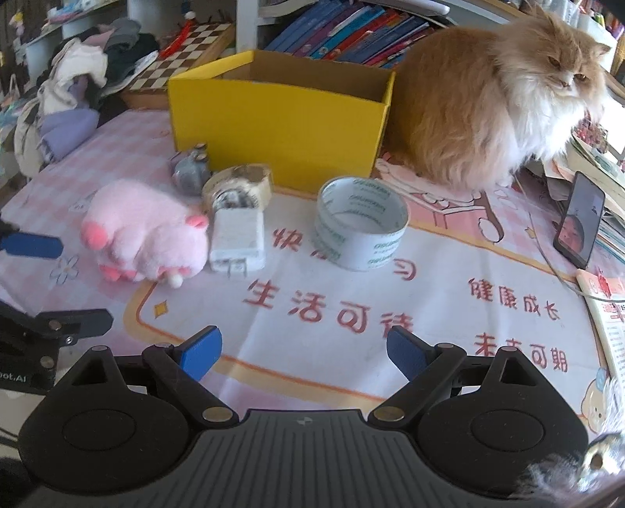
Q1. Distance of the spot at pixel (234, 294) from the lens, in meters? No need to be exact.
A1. 0.23 meters

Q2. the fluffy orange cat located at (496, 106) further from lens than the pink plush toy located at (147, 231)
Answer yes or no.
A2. yes

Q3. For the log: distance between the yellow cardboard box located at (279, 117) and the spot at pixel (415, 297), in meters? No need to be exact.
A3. 0.21 meters

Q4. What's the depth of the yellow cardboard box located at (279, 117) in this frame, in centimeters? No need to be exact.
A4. 26 centimeters

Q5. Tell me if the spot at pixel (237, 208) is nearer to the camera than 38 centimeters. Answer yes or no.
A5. yes

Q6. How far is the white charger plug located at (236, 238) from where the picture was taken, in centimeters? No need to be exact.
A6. 23 centimeters

